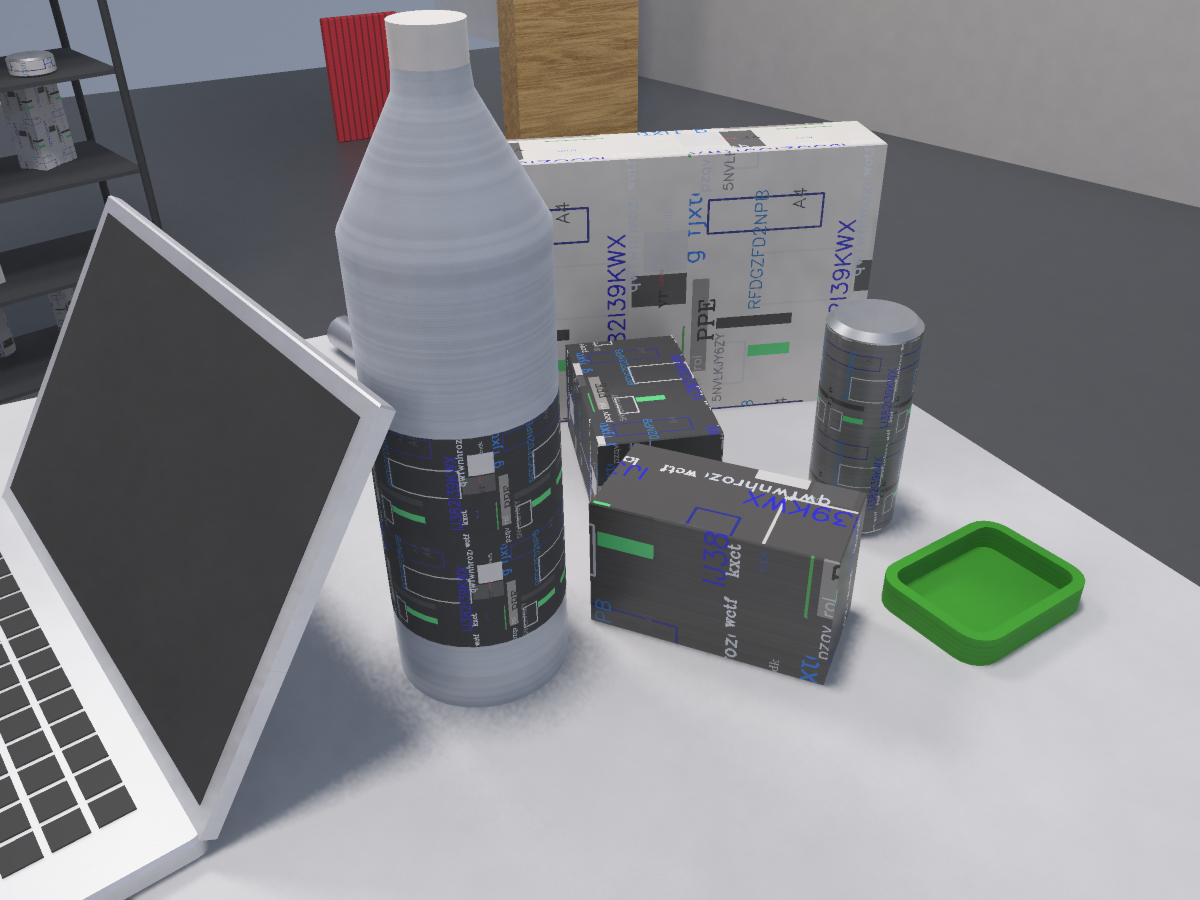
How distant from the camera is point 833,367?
1.906 feet

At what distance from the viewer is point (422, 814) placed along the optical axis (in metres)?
0.463

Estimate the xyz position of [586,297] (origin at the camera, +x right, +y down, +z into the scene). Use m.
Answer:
(-0.009, -0.101, 0.697)

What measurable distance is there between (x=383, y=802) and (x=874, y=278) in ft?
7.962

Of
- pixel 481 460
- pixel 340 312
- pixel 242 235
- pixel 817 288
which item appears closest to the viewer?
pixel 481 460

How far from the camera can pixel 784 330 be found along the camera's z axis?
0.733 meters

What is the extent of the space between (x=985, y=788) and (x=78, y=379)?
1.734ft

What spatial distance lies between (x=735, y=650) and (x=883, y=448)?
0.149 metres

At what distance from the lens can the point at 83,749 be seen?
480 millimetres

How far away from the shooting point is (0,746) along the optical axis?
0.483 m

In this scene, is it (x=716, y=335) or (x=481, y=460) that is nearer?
(x=481, y=460)

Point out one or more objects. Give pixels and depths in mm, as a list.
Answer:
- can (866,401): 578 mm
- tray (982,591): 581 mm

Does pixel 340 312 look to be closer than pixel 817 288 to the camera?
No

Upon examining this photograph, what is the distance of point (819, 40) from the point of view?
12.607ft

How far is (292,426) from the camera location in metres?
0.445

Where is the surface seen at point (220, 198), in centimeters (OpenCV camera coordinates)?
(-118.1, -78.2, 326.7)

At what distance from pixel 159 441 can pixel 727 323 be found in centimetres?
37.6

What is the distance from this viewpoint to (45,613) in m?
0.561
